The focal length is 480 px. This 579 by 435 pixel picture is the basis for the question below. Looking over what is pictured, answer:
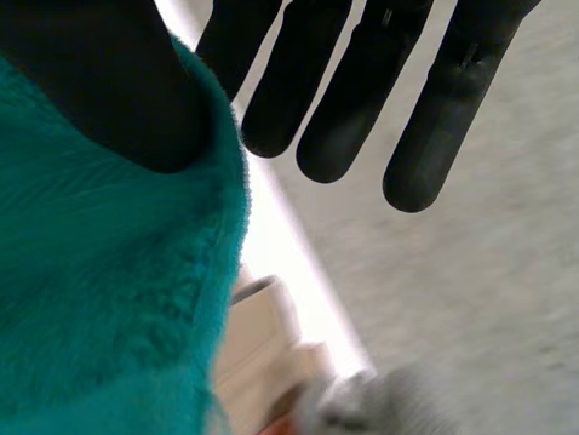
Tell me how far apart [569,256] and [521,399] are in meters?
0.188

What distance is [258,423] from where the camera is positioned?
307 millimetres

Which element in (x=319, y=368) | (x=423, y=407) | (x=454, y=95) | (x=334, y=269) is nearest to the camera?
(x=454, y=95)

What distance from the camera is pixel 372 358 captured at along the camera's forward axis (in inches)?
26.06

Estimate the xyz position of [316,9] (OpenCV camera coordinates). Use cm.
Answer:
(0.7, -5.6, 12.6)

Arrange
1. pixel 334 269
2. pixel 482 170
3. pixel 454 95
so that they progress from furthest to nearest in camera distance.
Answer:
pixel 334 269
pixel 482 170
pixel 454 95

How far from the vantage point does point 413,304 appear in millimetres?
621

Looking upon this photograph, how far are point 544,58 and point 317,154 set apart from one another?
474mm

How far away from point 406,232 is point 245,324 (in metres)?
0.330

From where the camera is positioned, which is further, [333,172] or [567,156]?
[567,156]

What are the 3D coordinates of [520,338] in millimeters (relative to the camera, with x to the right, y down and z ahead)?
(270, 142, 580)

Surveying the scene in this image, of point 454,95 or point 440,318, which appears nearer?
point 454,95

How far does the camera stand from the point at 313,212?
643 mm

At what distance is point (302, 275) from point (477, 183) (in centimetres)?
23.5

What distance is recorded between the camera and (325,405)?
306 mm

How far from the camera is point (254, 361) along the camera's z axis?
1.059ft

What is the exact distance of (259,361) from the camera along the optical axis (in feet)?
1.070

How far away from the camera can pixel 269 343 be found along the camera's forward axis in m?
0.339

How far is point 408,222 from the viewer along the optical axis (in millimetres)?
597

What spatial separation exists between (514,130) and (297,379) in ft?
1.182

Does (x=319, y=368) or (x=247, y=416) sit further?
(x=319, y=368)

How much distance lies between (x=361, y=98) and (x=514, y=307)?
1.725 ft

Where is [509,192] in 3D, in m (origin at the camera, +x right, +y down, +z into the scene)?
(0.245, -0.029, 0.545)
